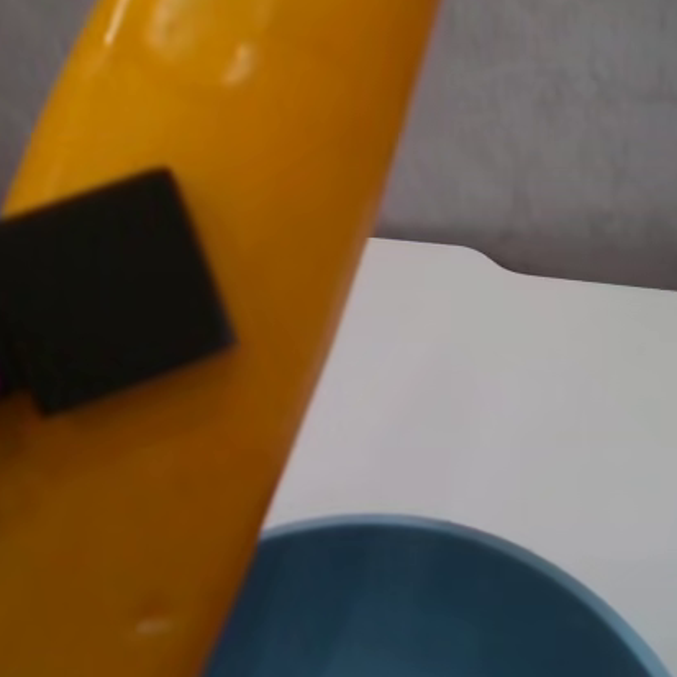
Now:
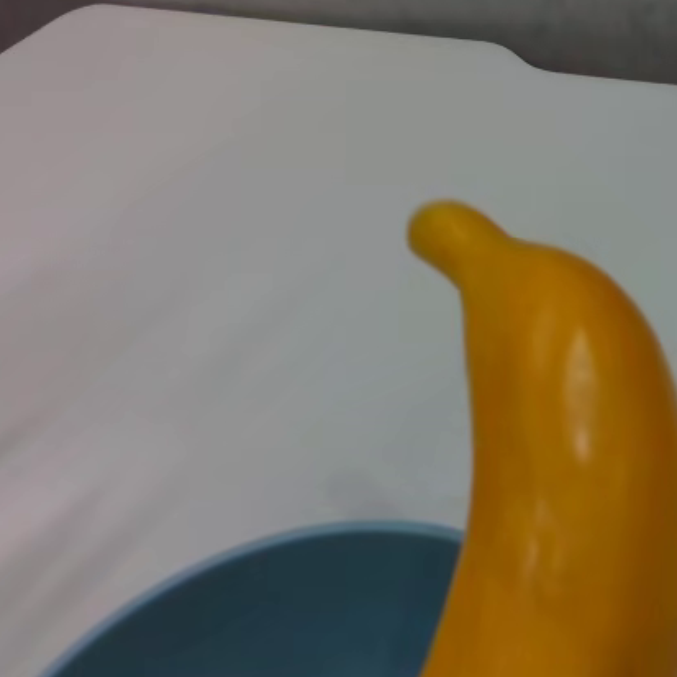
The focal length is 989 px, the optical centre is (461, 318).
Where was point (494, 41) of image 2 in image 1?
[467, 245]
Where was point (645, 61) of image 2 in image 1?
[605, 261]
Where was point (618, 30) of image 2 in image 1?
[580, 235]
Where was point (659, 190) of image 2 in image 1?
[632, 383]
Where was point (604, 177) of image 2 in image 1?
[580, 372]
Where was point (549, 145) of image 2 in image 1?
[528, 342]
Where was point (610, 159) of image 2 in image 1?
[584, 355]
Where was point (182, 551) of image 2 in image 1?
out of view
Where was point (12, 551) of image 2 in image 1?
out of view
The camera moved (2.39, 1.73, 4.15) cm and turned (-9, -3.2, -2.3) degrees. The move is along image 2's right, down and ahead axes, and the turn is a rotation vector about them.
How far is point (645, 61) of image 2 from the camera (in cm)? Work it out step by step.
In image 1: (605, 261)
Lens distortion: small
With the camera's turn undone = (605, 261) rotated by (9, 3.2, 2.3) degrees = (671, 108)
Disparity in y = 108 − 61 = 47 px
Pixels from centre = 108 − 318 = -210 px
Depth = (focal length × move down − pixels from centre × move ahead) / disparity = (989 × 1.73 − (-210) × 4.15) / 47 = (1710.97 − (-871.5)) / 47 = 2582.47 / 47 = 54.9 cm
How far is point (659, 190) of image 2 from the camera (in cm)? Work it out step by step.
In image 1: (632, 383)
Lens distortion: small
With the camera's turn undone = (632, 383) rotated by (9, 3.2, 2.3) degrees = (690, 235)
Disparity in y = 235 − 190 = 45 px
Pixels from centre = 235 − 318 = -83 px
Depth = (focal length × move down − pixels from centre × move ahead) / disparity = (989 × 1.73 − (-83) × 4.15) / 45 = (1710.97 − (-344.45)) / 45 = 2055.42 / 45 = 45.7 cm
